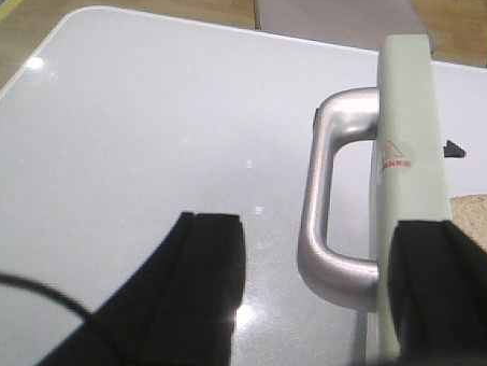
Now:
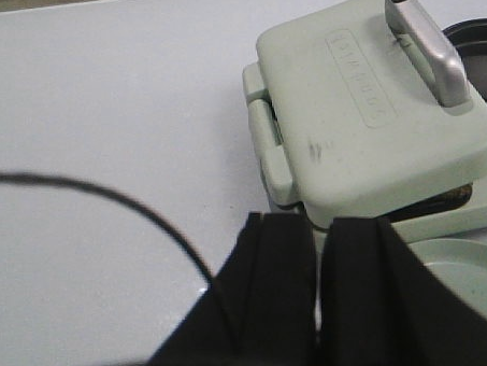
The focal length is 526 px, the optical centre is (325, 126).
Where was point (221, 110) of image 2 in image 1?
[349, 228]
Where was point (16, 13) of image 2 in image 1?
[170, 22]
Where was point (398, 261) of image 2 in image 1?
on the gripper
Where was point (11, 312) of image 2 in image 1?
out of view
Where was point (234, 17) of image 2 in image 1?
hidden
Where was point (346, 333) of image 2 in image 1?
on the gripper
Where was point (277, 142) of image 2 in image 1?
hidden
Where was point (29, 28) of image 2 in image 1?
[178, 45]
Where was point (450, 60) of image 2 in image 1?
out of view
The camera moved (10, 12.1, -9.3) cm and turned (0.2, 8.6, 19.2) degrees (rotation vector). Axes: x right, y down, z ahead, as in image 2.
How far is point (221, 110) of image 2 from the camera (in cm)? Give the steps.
Same point in image 1: (349, 228)
Lens distortion: small
Corrected for the turn = (349, 228) rotated by (-0.2, -8.6, -19.2) degrees = (304, 229)
Disparity in y = 229 - 110 = 119 px
Pixels from centre = 229 - 126 = 103 px
Depth = (focal length · move down - pixels from centre · move ahead) / disparity = (526 · 12.1 - 103 · (-9.3)) / 119 = (6364.6 - (-957.9)) / 119 = 7322.5 / 119 = 61.5 cm
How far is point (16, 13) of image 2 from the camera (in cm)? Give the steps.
Same point in image 1: (170, 22)
Lens distortion: small
Corrected for the turn = (170, 22) rotated by (-0.2, -8.6, -19.2) degrees = (53, 91)
Disparity in y = 91 - 13 = 78 px
Pixels from centre = 91 - 126 = -35 px
Depth = (focal length · move down - pixels from centre · move ahead) / disparity = (526 · 12.1 - (-35) · (-9.3)) / 78 = (6364.6 - 325.5) / 78 = 6039.1 / 78 = 77.4 cm
